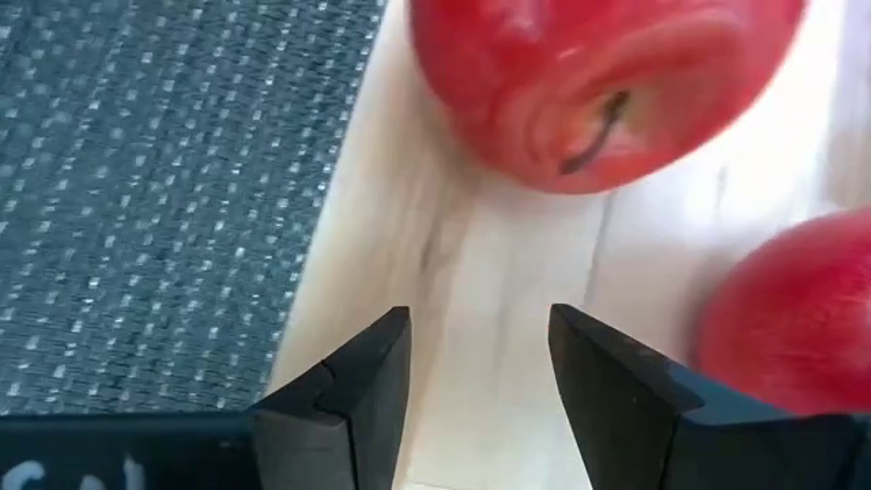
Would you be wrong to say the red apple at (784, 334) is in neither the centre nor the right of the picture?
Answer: yes
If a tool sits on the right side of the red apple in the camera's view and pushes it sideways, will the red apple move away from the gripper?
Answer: no
